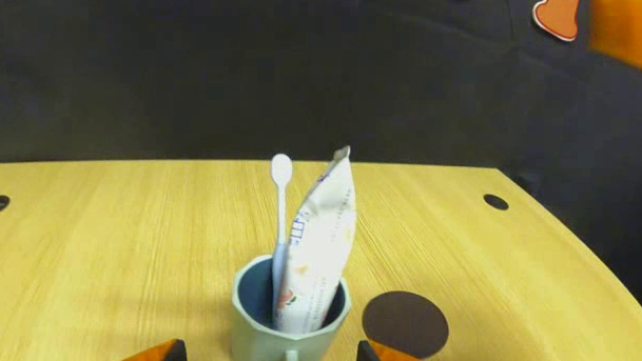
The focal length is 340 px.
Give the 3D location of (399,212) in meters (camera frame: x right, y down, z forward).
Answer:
(0.119, 0.053, 0.501)

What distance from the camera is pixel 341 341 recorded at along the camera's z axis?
0.28m

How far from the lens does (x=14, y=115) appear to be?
37.8cm

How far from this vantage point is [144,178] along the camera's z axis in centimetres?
47.7

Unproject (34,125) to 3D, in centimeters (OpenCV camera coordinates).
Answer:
(-47.0, -11.7, 40.6)

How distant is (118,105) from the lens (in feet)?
1.44

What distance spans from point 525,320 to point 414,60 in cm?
46.4

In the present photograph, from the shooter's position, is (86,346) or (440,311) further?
(440,311)

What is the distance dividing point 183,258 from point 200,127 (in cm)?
25.1

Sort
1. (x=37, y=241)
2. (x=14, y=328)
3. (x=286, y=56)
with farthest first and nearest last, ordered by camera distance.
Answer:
(x=286, y=56)
(x=37, y=241)
(x=14, y=328)

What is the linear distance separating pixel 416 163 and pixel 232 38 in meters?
0.43

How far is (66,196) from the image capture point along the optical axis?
400mm

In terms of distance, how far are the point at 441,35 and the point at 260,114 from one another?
33.9 cm

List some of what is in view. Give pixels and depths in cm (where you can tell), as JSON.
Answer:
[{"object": "light wood-grain desktop", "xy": [74, 266], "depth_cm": 29.2}, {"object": "dark brown round coaster", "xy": [406, 324], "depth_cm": 30.6}, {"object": "white crinkled toothpaste tube", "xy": [325, 246]}, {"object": "white toothbrush", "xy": [280, 208]}]

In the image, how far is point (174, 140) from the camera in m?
0.50

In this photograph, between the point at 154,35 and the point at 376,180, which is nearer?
the point at 154,35

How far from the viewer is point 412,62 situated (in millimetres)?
516

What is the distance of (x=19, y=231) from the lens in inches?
12.31
